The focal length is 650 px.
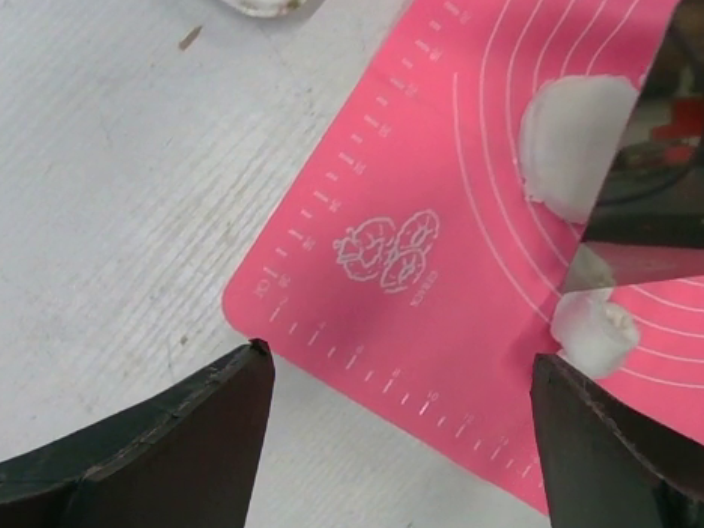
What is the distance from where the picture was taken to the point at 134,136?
0.275m

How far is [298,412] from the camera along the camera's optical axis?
28.2 centimetres

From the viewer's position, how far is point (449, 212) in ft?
0.926

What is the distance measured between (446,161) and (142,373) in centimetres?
15.6

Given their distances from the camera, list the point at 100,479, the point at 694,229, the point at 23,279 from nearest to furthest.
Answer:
the point at 100,479
the point at 694,229
the point at 23,279

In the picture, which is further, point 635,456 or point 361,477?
point 361,477

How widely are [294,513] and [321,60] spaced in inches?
7.65

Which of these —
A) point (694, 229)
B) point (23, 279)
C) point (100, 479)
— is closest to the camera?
point (100, 479)

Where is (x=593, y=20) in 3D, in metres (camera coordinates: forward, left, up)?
(0.277, -0.105, 0.106)

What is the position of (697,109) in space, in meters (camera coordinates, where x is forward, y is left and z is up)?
(0.196, -0.109, 0.049)

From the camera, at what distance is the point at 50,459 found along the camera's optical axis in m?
0.087

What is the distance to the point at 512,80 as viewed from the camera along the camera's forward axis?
0.923ft

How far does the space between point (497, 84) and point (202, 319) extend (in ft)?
0.528

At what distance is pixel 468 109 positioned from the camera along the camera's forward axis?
0.281 meters

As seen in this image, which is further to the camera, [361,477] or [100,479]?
[361,477]

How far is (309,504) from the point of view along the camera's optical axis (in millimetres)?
284

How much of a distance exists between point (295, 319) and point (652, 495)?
0.220 m

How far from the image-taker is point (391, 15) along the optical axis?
0.913ft

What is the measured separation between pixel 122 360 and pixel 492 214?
0.168 metres

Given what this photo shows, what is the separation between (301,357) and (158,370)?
59 mm

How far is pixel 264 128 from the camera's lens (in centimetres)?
27.7

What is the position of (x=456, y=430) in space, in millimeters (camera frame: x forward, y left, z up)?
(286, -47, -75)

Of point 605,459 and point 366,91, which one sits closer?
point 605,459
